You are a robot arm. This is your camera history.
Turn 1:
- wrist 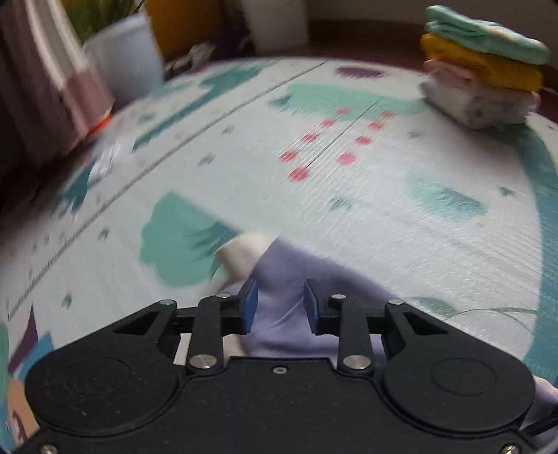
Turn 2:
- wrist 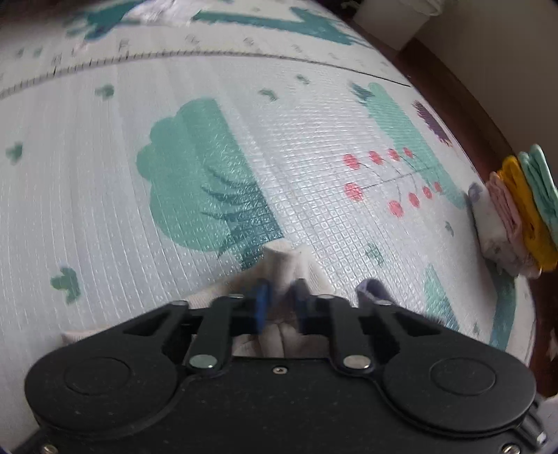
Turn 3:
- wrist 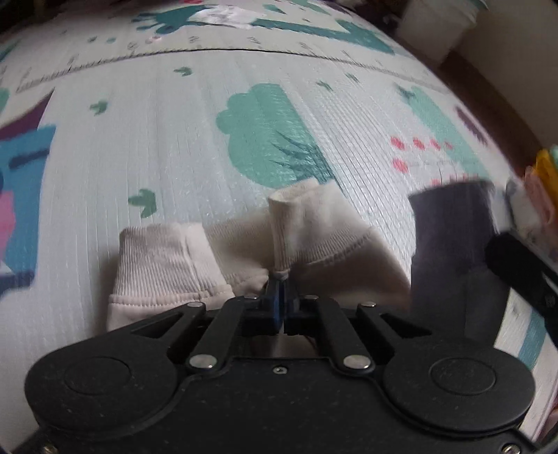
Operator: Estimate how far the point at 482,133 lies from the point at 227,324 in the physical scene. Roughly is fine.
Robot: Just about 79 centimetres.
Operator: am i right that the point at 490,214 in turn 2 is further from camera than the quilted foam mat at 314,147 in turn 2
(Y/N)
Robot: Y
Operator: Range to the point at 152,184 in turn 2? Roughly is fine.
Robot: 19 centimetres.
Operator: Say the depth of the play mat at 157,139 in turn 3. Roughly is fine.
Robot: Depth: 21 centimetres.
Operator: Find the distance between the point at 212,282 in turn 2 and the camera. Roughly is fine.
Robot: Around 18 centimetres.
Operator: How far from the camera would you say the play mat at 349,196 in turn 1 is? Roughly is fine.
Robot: The camera is 28 centimetres from the play mat at 349,196 in turn 1.
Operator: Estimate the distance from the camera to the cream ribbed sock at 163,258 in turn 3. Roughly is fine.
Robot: I'd say 13 centimetres.
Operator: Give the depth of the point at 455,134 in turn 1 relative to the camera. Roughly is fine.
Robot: The camera is 33 centimetres from the point at 455,134 in turn 1.
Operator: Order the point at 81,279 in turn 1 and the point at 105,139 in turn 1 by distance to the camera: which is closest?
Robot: I'd say the point at 81,279 in turn 1.
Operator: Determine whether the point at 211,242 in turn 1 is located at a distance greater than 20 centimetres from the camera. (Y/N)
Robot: Y
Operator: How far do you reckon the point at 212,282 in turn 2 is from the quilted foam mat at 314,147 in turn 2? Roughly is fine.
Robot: approx 20 centimetres
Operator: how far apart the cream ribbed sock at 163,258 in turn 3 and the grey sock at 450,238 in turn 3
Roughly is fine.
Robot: About 16 centimetres.
